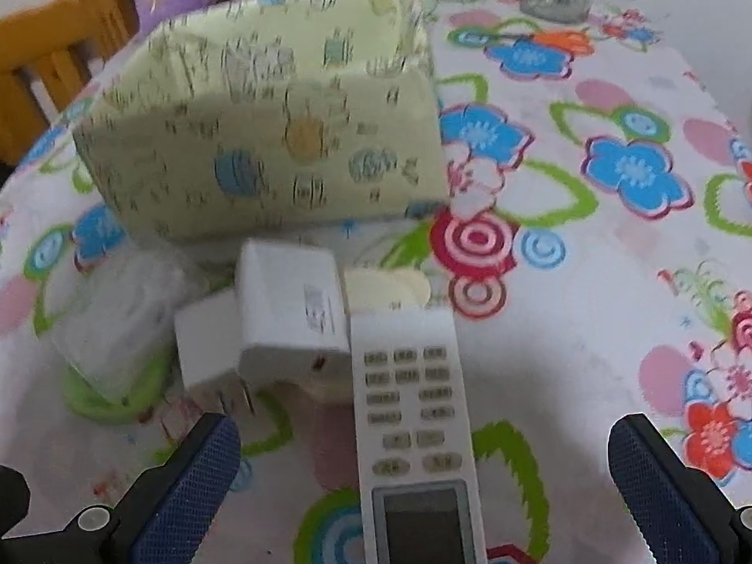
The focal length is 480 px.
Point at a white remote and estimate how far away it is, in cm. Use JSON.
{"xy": [424, 536], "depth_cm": 15.4}
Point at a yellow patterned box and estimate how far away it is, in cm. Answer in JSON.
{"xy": [291, 105], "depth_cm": 19.9}
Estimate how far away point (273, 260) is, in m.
0.20
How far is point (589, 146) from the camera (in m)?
0.31
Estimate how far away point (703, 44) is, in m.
0.57
